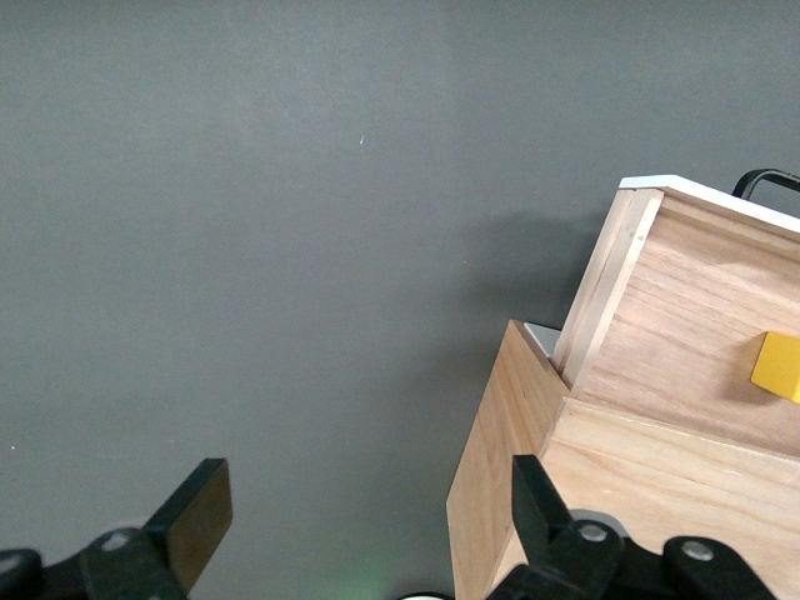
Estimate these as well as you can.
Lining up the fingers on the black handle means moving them 11 in to the right and 6 in up.
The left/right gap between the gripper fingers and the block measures 13 in to the right.
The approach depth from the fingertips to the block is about 9 in.
